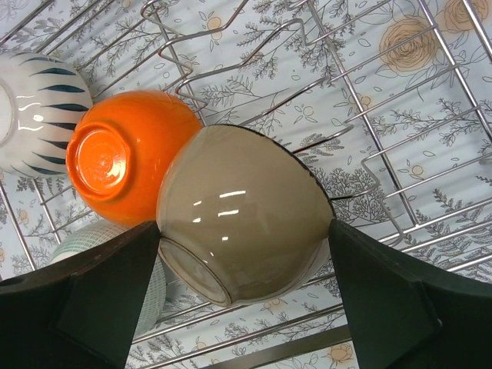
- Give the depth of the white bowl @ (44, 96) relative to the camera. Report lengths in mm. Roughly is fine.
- I'd estimate 232 millimeters.
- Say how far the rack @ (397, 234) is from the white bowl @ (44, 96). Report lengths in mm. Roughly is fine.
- Around 293 millimeters.
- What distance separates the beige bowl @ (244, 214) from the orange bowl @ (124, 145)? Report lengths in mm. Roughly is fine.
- approx 109 millimeters
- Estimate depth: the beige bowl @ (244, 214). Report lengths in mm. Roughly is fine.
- 134 millimeters.
